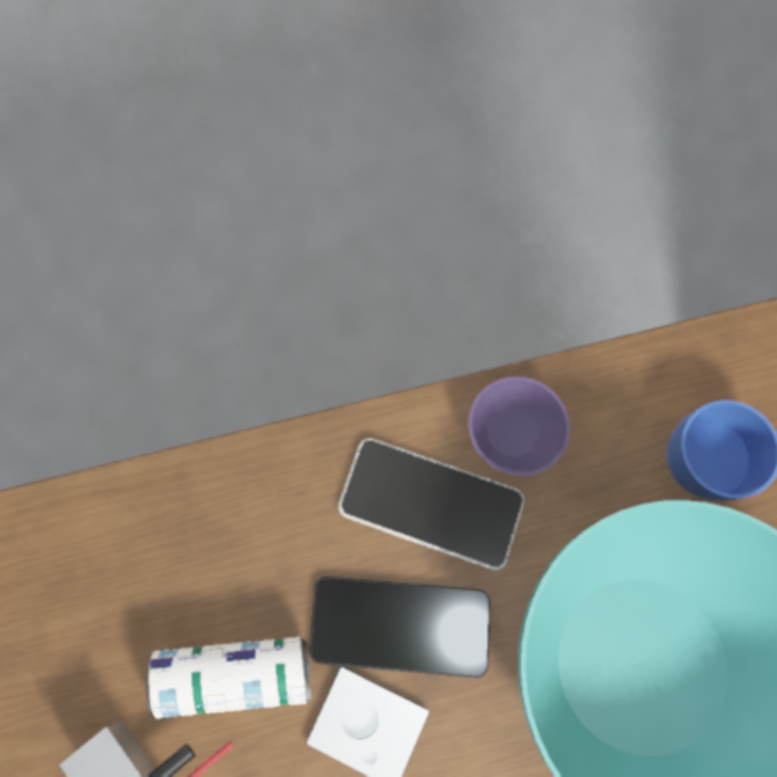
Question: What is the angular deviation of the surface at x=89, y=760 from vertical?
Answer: 90 degrees

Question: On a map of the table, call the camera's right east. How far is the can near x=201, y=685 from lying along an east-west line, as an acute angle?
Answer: 7 degrees

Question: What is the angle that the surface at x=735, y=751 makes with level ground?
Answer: 52 degrees

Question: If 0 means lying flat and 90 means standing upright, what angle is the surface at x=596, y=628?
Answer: 0 degrees

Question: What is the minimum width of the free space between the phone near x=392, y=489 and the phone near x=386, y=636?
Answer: 0.020 meters

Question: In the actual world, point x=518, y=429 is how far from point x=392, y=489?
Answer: 0.131 meters

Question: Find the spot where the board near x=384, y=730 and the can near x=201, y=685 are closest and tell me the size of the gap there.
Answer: 0.016 meters

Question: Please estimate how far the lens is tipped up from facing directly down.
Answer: 15 degrees

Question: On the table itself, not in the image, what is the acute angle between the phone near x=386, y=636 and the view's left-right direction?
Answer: 3 degrees

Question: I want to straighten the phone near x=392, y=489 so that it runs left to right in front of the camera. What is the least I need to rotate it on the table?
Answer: 18 degrees

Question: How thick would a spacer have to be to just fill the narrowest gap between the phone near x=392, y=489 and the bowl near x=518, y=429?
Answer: 0.015 meters

